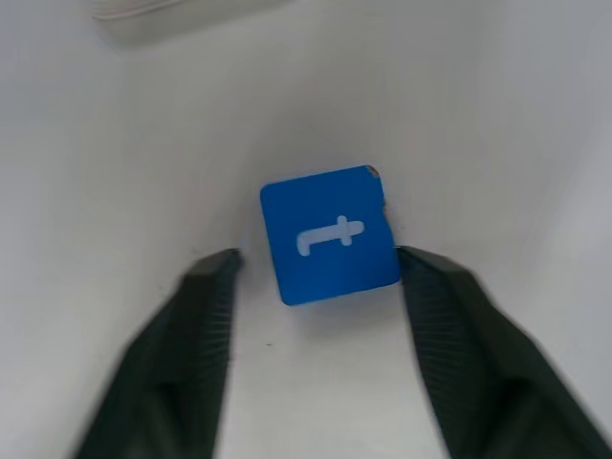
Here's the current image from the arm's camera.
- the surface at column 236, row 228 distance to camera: 11.7 centimetres
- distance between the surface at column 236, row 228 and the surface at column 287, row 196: 2.4 centimetres
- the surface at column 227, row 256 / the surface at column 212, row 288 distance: 2.3 centimetres
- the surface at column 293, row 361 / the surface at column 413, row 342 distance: 3.4 centimetres
